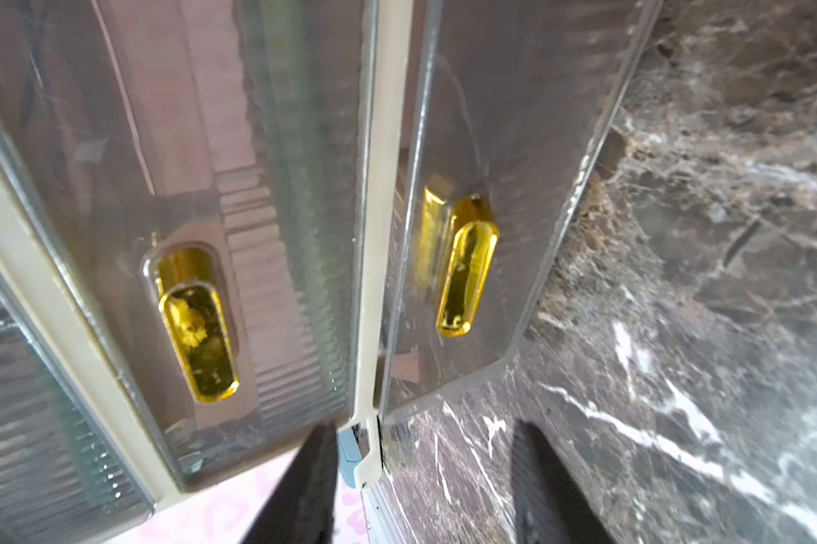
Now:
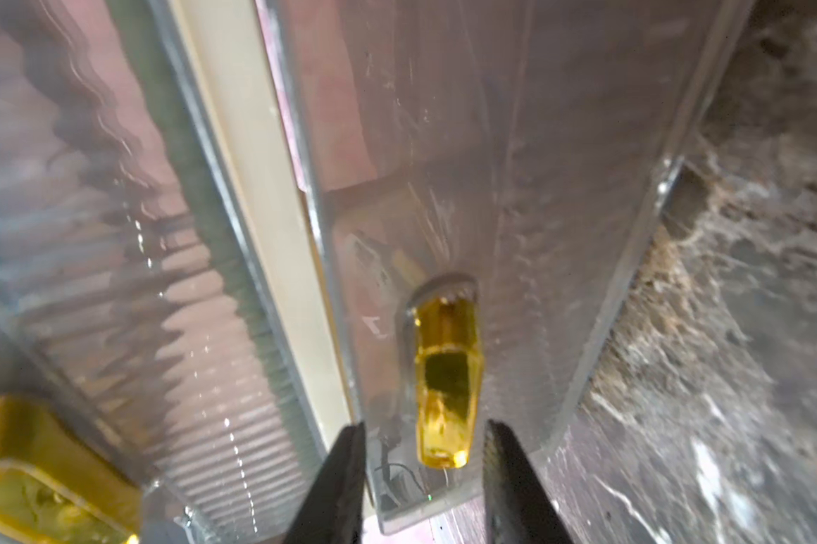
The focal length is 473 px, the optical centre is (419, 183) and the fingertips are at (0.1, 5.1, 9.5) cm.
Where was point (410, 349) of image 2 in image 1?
[447, 235]
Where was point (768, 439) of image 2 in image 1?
[660, 303]
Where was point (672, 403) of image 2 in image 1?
[599, 299]
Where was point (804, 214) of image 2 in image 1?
[680, 150]
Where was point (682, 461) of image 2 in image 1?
[606, 341]
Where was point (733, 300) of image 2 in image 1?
[640, 213]
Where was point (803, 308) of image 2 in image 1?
[680, 208]
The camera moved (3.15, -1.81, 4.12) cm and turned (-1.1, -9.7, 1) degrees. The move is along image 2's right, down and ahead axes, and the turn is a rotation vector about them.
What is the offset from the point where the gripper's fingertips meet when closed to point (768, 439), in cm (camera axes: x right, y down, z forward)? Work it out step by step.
Same point in image 1: (660, 303)
Lens distortion: small
Without the rotation = (660, 303) rotated by (1.1, 9.7, -1) degrees = (772, 301)
Shift in y = 301 - 439 = -138 px
Pixels from centre = 301 - 183 = 118 px
Depth = (focal length · move down - pixels from centre · move ahead) / shift = (473 · (-1.81) - 118 · 4.12) / (-138) = (-856.13 - 486.16) / (-138) = -1342.29 / (-138) = 9.7 cm
Right of the camera ≈ 7.2 cm
Down from the camera ≈ 4.9 cm
Offset = (right, down, depth) - fingertips = (7.2, 4.9, 9.7) - (0.1, 5.1, 9.5) = (7.1, -0.2, 0.2) cm
Is that point where the fingertips would close? no
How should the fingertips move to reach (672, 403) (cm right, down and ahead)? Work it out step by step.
Same point in image 1: (599, 299)
Lens distortion: small
Without the rotation = (599, 299) rotated by (1.1, 9.7, -1) degrees = (699, 295)
Shift in y = 295 - 403 = -108 px
Pixels from centre = 295 - 183 = 112 px
Depth = (focal length · move down - pixels from centre · move ahead) / shift = (473 · (-1.81) - 112 · 4.12) / (-108) = (-856.13 - 461.44) / (-108) = -1317.57 / (-108) = 12.2 cm
Right of the camera ≈ 6.5 cm
Down from the camera ≈ 5.3 cm
Offset = (right, down, depth) - fingertips = (6.5, 5.3, 12.2) - (0.1, 5.1, 9.5) = (6.4, 0.2, 2.7) cm
Is that point where the fingertips would close? no
